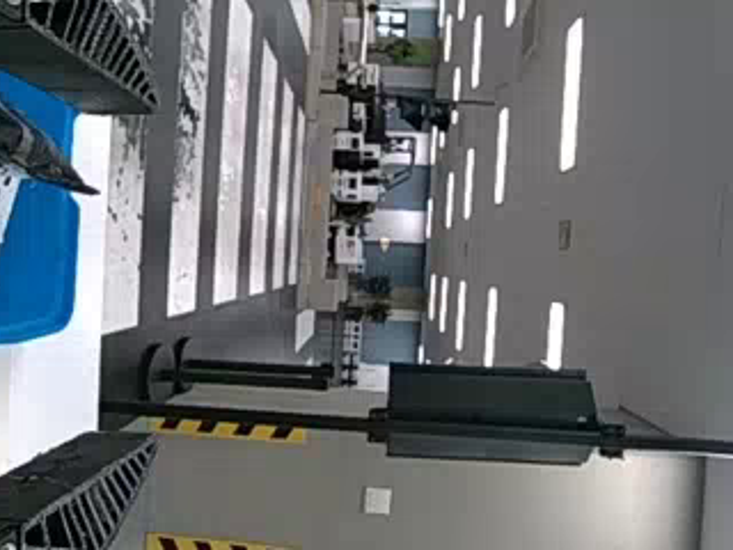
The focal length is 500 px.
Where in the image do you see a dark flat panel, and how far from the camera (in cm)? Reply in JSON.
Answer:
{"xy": [491, 413], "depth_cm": 169.3}

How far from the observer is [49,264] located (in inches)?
16.88

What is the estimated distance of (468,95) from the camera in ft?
28.525

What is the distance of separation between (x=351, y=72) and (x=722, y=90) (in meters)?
6.433

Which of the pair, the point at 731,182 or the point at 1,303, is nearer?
the point at 1,303

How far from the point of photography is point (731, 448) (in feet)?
5.328

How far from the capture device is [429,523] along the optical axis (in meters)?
2.351

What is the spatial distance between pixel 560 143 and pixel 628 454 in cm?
288.2

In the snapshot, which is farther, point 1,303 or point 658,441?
point 658,441

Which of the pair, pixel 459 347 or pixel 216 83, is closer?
pixel 216 83

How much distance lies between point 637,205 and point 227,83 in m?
2.720

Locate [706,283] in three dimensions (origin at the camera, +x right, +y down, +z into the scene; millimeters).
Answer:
(1620, 38, 2403)

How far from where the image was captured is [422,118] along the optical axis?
7.517 m

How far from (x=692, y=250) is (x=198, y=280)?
266.8 centimetres

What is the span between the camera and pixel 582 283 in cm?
376.6

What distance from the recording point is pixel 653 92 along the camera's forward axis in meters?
2.923

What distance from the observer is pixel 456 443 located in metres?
1.700

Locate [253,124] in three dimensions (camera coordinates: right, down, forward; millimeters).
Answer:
(-910, -1203, 3923)
